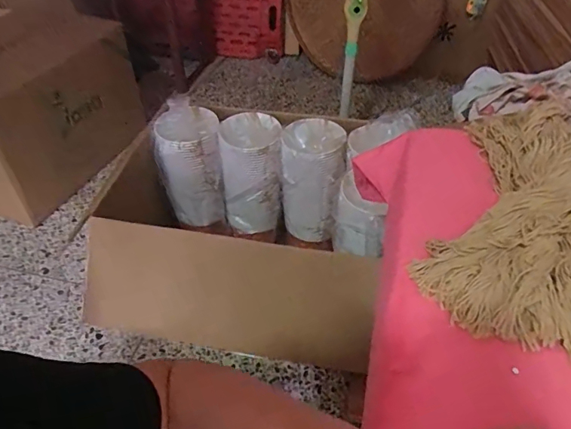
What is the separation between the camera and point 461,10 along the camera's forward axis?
85.06 inches

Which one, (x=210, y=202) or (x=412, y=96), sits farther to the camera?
(x=412, y=96)

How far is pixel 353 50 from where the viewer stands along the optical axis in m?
1.548

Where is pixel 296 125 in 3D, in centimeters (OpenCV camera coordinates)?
(3.0, -23.2, 119.7)

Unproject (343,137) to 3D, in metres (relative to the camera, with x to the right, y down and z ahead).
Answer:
(0.147, -0.194, 1.154)

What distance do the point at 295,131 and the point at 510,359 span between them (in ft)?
2.889

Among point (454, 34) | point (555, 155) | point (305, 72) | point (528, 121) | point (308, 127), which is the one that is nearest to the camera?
point (555, 155)

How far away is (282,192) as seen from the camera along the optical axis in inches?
48.83

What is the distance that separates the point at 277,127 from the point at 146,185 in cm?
41.6

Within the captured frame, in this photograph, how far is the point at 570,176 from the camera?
0.478m

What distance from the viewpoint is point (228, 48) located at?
8.235ft

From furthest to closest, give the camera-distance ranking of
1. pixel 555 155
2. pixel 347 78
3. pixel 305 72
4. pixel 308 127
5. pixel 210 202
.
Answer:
pixel 305 72
pixel 347 78
pixel 210 202
pixel 308 127
pixel 555 155

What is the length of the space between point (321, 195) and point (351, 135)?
0.175 m

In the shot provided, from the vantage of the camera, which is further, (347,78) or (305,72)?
(305,72)

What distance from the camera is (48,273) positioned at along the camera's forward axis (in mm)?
1426

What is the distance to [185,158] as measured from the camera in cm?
119.4

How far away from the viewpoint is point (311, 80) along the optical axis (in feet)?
7.330

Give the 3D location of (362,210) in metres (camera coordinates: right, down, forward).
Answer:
(0.163, -0.009, 0.970)

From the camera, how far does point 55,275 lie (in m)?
1.416

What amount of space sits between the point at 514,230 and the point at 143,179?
1054mm

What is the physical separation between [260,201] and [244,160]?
153mm

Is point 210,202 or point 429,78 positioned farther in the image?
point 429,78

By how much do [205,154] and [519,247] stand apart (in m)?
0.885
